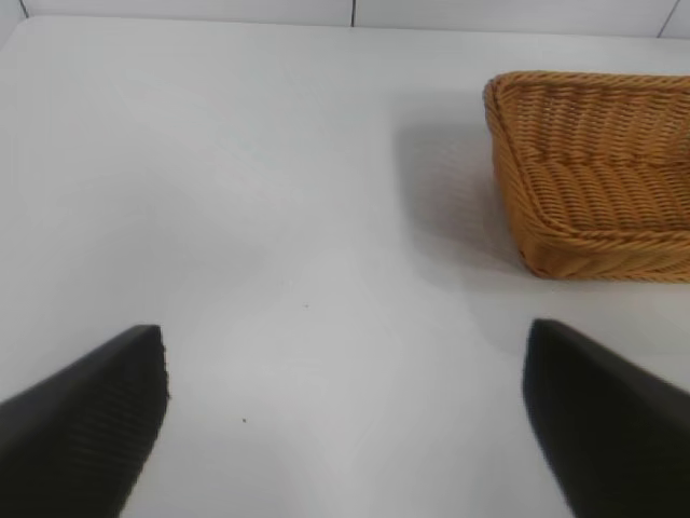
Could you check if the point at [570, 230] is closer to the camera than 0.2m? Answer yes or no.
No.
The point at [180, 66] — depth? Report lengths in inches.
24.1in.
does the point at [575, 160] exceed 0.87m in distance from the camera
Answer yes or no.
No.
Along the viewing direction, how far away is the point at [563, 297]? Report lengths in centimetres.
44.6cm.
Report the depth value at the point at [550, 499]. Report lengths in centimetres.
35.0cm.
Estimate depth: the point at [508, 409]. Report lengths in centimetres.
38.6cm.
